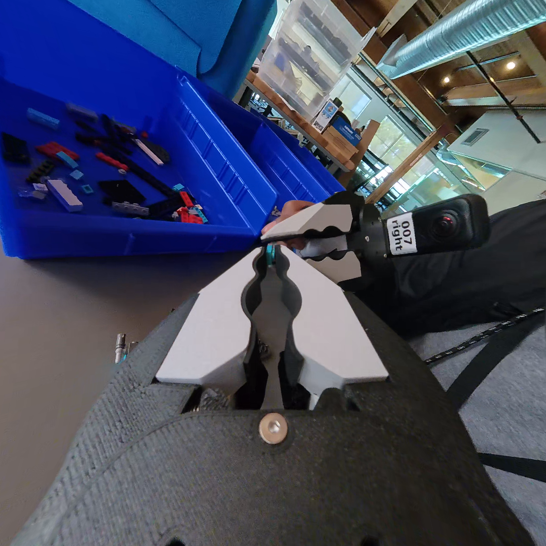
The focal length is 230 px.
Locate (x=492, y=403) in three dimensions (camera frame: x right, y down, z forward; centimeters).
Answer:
(21.0, 12.5, 22.2)

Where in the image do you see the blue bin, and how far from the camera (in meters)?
(206, 232), 0.223 meters

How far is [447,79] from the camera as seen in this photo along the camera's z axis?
15.862ft

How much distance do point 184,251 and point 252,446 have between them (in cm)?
20.3

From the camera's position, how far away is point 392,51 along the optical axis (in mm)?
4305

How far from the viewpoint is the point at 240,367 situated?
0.069m

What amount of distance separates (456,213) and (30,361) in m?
0.311

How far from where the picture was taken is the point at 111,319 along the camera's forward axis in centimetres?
17.3

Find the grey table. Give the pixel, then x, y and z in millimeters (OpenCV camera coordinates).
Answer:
(57, 310), at (-146, 25, 157)

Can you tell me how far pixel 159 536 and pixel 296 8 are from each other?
5.973ft

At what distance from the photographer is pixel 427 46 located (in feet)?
10.412

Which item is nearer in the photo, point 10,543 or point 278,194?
point 10,543

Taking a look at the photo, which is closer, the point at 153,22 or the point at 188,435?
the point at 188,435

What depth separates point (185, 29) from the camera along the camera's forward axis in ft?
1.216

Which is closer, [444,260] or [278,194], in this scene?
[278,194]

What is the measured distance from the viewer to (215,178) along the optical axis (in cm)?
31.0

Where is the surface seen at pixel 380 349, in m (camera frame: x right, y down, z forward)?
(0.033, 0.024, 0.072)

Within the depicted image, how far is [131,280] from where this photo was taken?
0.666ft

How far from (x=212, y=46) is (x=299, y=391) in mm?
532
